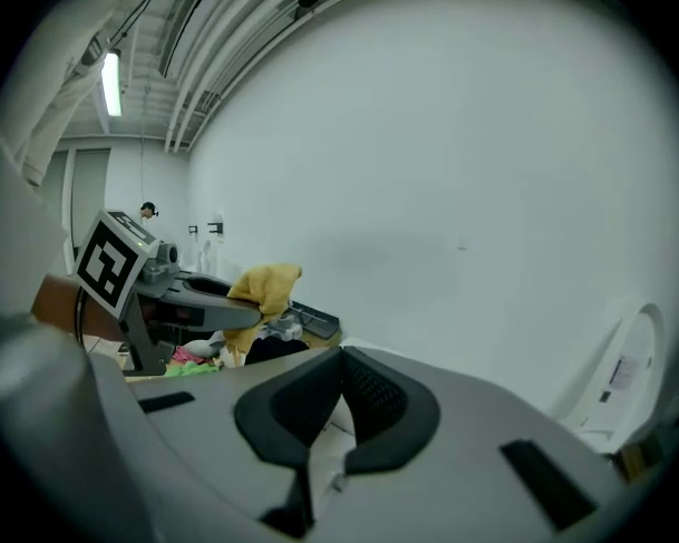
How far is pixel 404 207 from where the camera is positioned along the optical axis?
47.7 cm

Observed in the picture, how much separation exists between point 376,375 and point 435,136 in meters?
0.607

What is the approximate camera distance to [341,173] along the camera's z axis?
569 mm

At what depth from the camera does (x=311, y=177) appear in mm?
648

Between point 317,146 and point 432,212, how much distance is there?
53.6 centimetres

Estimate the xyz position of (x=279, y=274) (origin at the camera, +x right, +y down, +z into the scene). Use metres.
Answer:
(-0.061, 0.004, 0.165)

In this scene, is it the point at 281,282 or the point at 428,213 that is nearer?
the point at 281,282

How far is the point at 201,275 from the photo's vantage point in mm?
176

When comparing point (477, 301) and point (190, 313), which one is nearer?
point (190, 313)

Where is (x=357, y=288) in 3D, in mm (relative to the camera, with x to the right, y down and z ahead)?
(66, 62, 615)

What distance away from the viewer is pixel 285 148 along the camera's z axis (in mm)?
706

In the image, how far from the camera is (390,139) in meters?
0.450

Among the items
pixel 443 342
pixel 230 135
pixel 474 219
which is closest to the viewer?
pixel 474 219

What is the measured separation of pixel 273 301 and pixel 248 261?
3.409ft

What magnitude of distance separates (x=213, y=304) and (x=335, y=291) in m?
0.552

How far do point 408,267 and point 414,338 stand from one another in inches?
9.69

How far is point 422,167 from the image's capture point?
422mm

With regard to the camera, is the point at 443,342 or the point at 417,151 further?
the point at 443,342

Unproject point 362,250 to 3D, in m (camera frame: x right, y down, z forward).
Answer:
(0.082, -0.074, 0.579)

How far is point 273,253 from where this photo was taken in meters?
0.866

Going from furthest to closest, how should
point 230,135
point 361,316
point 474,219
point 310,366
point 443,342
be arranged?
1. point 230,135
2. point 361,316
3. point 443,342
4. point 474,219
5. point 310,366

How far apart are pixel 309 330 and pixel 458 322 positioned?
0.539m

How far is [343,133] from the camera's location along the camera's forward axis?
1.743ft
